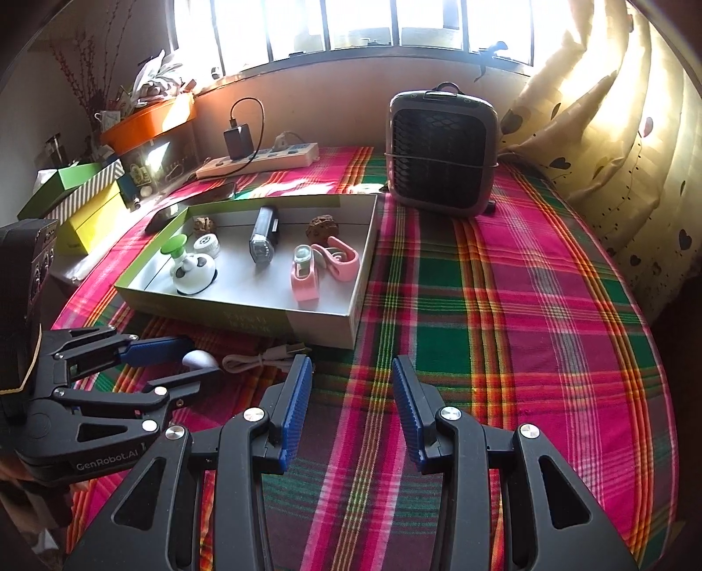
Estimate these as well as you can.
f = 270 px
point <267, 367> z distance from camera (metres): 0.169
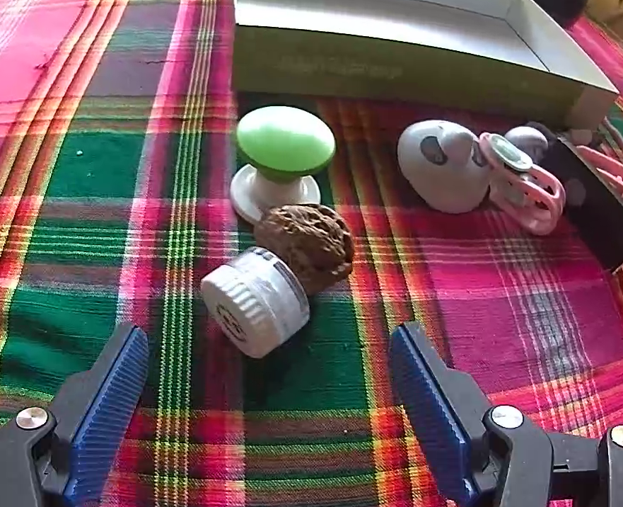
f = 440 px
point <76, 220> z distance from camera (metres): 0.140
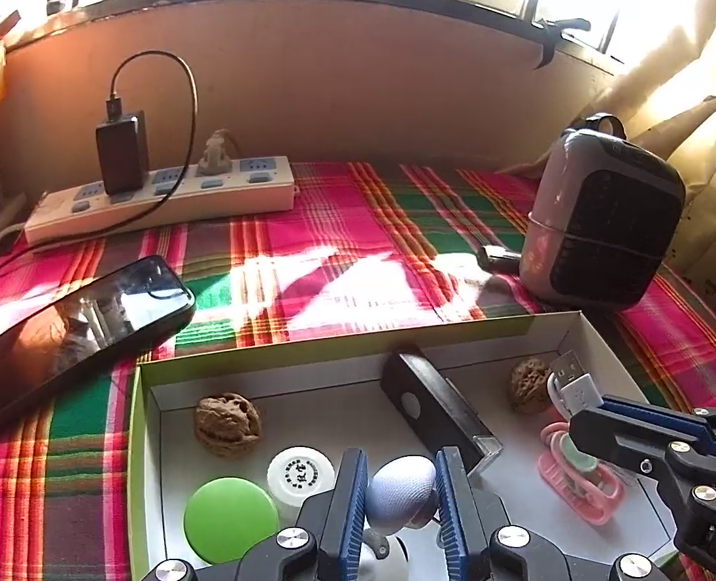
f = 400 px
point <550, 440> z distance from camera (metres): 0.174
